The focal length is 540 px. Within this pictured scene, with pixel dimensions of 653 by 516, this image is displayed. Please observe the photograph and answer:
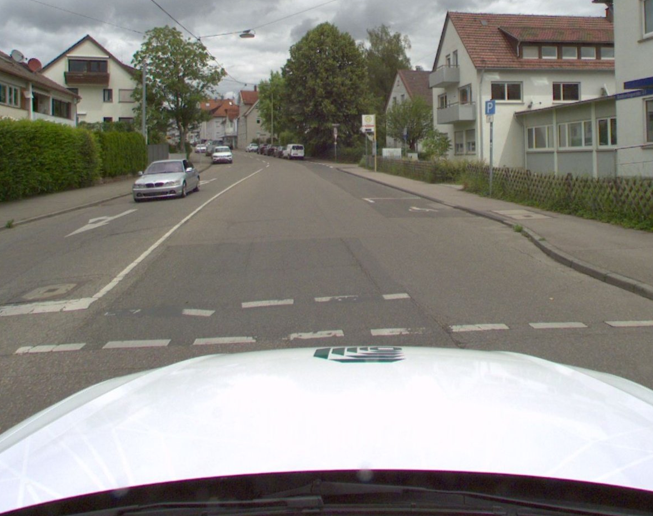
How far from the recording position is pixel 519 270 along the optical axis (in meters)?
6.80

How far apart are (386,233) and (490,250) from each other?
2221mm

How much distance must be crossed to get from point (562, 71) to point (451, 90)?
7.48 metres

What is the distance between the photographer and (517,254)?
7.82 metres

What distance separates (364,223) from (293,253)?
3347mm

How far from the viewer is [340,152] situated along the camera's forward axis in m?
58.2

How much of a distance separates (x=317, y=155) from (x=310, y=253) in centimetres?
5920

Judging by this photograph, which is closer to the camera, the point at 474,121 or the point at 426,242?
the point at 426,242

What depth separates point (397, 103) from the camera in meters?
59.0

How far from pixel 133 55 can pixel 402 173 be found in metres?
33.2

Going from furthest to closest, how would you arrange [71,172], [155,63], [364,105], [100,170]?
[364,105] → [155,63] → [100,170] → [71,172]

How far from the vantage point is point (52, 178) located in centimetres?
2070

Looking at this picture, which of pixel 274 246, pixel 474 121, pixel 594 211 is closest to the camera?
pixel 274 246

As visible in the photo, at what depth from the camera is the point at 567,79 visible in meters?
32.0

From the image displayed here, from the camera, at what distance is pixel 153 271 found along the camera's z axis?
7345 millimetres

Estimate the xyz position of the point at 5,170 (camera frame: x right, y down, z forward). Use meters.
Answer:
(-10.32, -2.81, 17.68)

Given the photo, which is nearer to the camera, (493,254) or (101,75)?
(493,254)

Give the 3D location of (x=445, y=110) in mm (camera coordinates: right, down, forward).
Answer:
(7965, -9571, 34491)

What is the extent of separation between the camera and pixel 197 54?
48.2 m

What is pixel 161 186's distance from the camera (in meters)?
18.6

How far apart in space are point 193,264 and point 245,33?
561 inches

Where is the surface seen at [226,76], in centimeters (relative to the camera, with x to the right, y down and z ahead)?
(-969, -1722, 5025)
